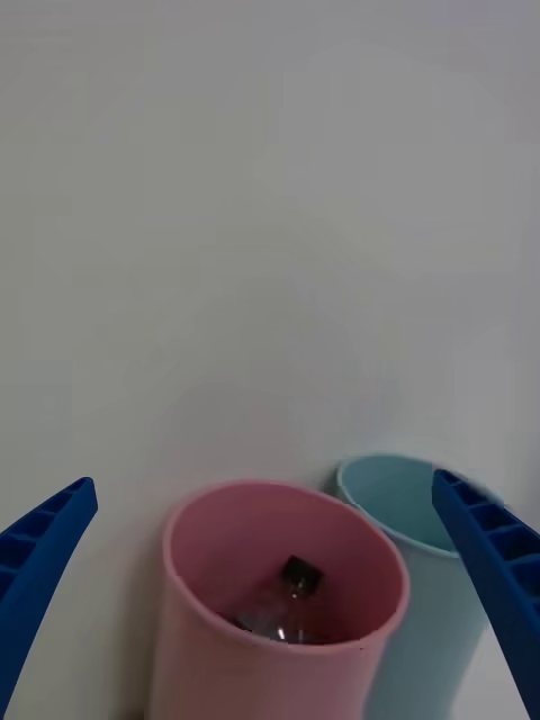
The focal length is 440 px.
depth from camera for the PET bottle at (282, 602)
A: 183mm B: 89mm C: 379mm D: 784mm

C

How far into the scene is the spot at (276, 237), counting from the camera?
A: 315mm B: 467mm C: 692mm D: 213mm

A

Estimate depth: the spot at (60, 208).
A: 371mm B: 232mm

B

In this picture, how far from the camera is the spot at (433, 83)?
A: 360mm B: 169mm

A

